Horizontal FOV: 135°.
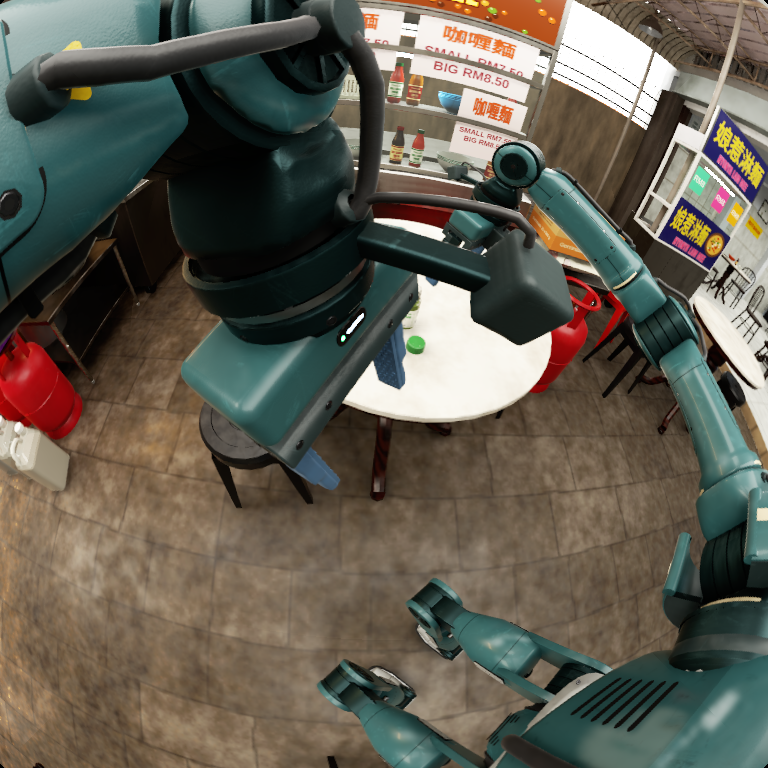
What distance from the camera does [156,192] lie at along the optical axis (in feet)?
4.57

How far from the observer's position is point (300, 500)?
1.16 m

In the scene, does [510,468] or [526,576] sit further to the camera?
[510,468]

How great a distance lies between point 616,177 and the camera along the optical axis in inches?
136.11

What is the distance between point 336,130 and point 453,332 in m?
0.66

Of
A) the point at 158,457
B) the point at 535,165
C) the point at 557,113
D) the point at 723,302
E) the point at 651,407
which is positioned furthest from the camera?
the point at 723,302

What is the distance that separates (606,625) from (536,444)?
3.183ft

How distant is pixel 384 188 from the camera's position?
1.24 m

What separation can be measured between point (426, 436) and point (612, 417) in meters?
1.21

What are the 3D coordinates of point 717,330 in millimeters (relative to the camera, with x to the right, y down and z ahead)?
(1901, -305, 1138)

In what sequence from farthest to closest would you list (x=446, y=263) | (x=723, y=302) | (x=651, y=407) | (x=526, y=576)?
(x=723, y=302), (x=651, y=407), (x=526, y=576), (x=446, y=263)

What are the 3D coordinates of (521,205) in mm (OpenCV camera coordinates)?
(638, -829, 1263)

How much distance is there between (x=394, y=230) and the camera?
0.09 meters

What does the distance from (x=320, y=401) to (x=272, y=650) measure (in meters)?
1.19

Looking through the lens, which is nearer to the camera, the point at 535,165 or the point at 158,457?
the point at 535,165

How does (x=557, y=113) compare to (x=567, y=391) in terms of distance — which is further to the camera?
(x=557, y=113)

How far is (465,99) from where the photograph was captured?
0.92m

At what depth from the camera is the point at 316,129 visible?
68 mm

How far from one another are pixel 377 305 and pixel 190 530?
1.28m

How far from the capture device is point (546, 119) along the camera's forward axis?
298.5 centimetres

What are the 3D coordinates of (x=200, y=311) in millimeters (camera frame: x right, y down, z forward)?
(-1074, -424, 1668)

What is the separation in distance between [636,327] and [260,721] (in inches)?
57.96

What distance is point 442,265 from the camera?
87mm
